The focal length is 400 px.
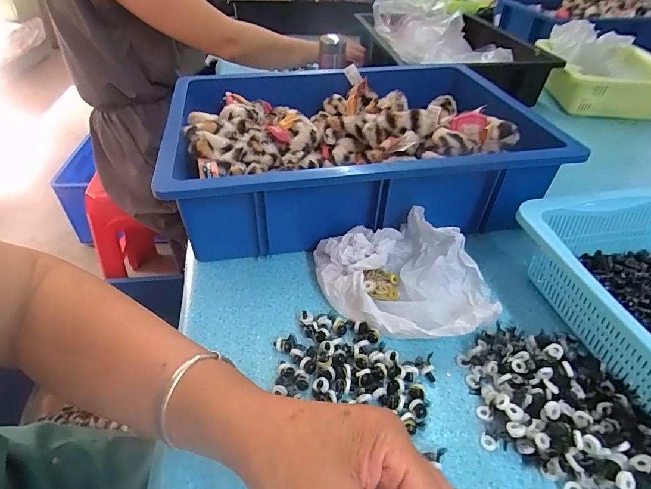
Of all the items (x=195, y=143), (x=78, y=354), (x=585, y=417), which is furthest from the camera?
(x=195, y=143)

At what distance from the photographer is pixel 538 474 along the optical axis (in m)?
0.292

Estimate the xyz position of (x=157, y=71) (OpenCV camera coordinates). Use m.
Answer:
(-0.347, -0.356, 0.799)

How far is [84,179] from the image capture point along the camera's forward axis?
141.4cm

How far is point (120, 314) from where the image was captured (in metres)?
0.274

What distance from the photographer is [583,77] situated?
79.5 centimetres

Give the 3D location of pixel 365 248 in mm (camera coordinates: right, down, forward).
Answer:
(39, 4, 396)

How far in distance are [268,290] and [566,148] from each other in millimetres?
358

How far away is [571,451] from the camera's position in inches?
11.32

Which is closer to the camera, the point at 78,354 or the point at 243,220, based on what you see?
the point at 78,354

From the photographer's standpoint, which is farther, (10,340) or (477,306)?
(477,306)

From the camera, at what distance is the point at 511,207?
19.30 inches

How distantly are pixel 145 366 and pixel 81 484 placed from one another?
0.184 m

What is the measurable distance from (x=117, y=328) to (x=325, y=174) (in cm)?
22.2

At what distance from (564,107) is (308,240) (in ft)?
2.314

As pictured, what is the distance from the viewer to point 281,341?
0.358 metres

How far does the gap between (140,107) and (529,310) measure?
0.817 metres

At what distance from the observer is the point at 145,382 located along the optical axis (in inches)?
9.42

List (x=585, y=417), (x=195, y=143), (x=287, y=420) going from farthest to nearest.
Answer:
(x=195, y=143) > (x=585, y=417) > (x=287, y=420)

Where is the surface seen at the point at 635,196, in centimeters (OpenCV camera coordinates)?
(33.2, -5.2, 44.3)

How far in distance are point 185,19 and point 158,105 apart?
0.711ft

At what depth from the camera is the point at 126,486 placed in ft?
1.121

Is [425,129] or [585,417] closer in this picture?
[585,417]
